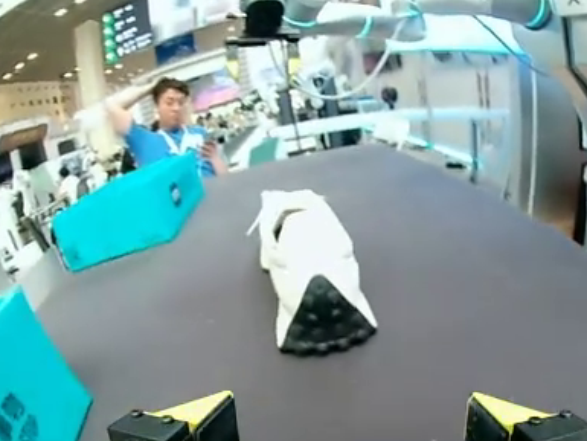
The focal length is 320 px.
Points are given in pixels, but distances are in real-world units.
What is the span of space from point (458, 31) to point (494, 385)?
1.744 metres

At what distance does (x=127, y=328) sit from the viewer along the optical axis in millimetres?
369

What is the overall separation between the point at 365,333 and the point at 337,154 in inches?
36.82

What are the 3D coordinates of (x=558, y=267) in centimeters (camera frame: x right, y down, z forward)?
(32.1, 4.5, 29.3)

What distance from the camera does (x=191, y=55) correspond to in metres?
5.551

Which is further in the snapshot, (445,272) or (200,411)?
(445,272)

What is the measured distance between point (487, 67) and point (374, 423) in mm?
4061

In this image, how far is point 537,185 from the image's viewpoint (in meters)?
1.619

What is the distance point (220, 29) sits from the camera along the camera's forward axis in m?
5.402

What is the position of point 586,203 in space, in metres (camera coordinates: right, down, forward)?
(1.783, -0.203, 1.400)

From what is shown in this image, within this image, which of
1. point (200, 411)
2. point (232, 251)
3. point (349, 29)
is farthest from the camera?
point (349, 29)

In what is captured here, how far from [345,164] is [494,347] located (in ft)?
2.602

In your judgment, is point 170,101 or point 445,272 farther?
point 170,101

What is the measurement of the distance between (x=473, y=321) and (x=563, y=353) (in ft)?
0.310

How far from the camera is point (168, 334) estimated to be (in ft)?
1.114

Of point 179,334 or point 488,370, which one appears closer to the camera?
point 488,370

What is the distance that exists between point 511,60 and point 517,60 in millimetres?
67

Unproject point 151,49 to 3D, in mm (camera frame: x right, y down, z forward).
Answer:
(-2955, -3491, 5395)

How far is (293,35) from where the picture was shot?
516mm

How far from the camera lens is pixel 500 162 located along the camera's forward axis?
2558mm

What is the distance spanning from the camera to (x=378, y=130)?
2088 millimetres

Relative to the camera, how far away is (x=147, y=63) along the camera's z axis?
18.001 ft

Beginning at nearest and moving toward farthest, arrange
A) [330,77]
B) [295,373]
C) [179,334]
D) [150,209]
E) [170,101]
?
[295,373], [179,334], [150,209], [170,101], [330,77]
